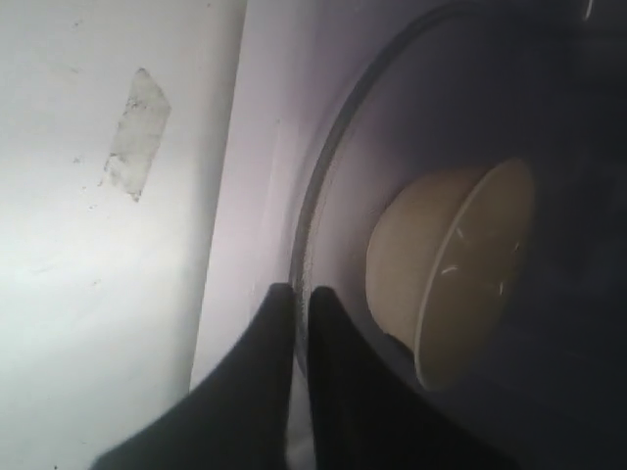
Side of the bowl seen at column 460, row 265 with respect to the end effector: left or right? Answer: The bowl seen at column 460, row 265? right.
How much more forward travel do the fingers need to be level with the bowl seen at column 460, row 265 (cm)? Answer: 16.2 cm along the approach axis.
